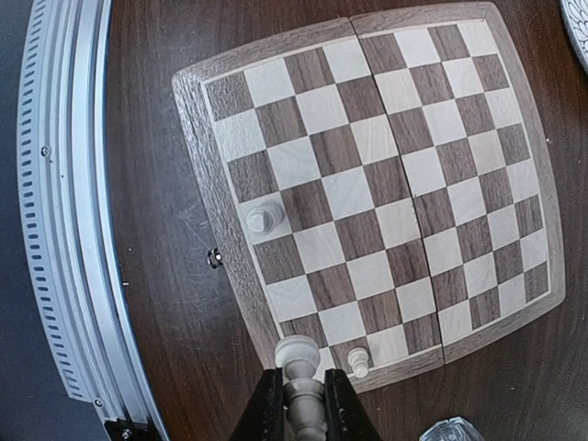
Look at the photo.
The point at (265, 333) — depth? Measure in mm. No need to be exact. Digits only. -> 224
What is the depth value of the point at (542, 178)? Measure in mm. No need to be exact. Digits only. -> 208
Tell me if the point at (347, 161) is nearer to the camera than 270 mm. -> yes
Find the distance between the point at (499, 193) and the camera. Measure in mm. No need to be exact. Digits only. -> 210
Find the depth of the point at (120, 15). Measure in mm. No need to be exact. Digits only. -> 224
Tell me the distance between the camera and the point at (250, 150). Measure in mm. No need to be exact. Digits only. -> 211
Depth estimate for the point at (529, 251), please. Measure in mm. No need to be exact. Digits only. -> 214
